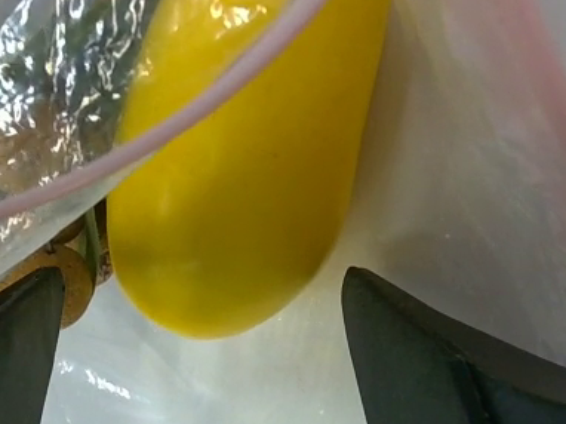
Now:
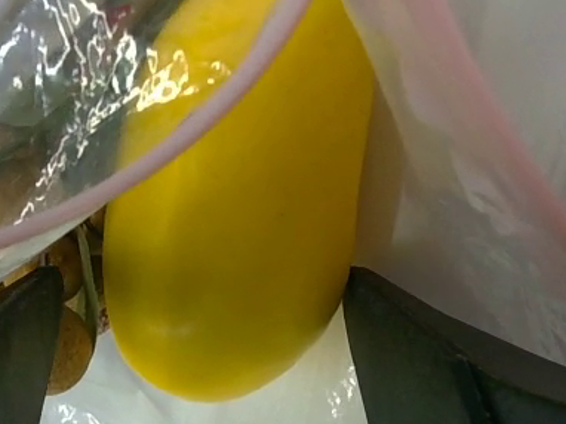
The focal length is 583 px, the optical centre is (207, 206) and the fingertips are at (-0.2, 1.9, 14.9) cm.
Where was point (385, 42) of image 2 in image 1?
out of view
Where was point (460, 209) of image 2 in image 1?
[484, 153]
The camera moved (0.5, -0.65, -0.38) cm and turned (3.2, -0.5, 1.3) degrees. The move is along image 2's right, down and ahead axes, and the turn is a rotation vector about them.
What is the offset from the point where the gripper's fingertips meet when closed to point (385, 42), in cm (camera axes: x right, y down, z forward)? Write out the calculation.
Match in image 1: out of view, so can't triangulate
Depth ≈ 13.6 cm
Right of the camera = (x − centre x) × depth ÷ focal length = (385 − 207) × 13.6 ÷ 583 = 4.2 cm
Down from the camera = (y − centre y) × depth ÷ focal length = (42 − 206) × 13.6 ÷ 583 = -3.8 cm
From the fingertips = (right, down, depth) − fingertips = (4.2, -3.8, 13.6) − (-0.2, 1.9, 14.9) = (4.4, -5.7, -1.3) cm
Between the fingers? no
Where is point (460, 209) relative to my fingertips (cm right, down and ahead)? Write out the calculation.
Match in image 1: (484, 153)
Lens distortion: small
With the camera's turn undone = (484, 153) rotated by (-3.2, 0.5, -1.3) degrees = (488, 179)
Disparity in y = 179 − 209 = -30 px
Pixels from centre = 179 − 206 = -27 px
Depth = (focal length × move down − pixels from centre × move ahead) ÷ disparity = (583 × (-0.65) − (-27) × (-0.38)) ÷ (-30) = (-378.95 − 10.26) ÷ (-30) = -389.21 ÷ (-30) = 13.0 cm
Right of the camera = (x − centre x) × depth ÷ focal length = (460 − 207) × 13.0 ÷ 583 = 5.6 cm
Down from the camera = (y − centre y) × depth ÷ focal length = (209 − 206) × 13.0 ÷ 583 = 0.1 cm
From the fingertips = (right, down, depth) − fingertips = (5.6, 0.1, 13.0) − (-0.2, 1.9, 14.9) = (5.8, -1.8, -1.9) cm
Between the fingers? no
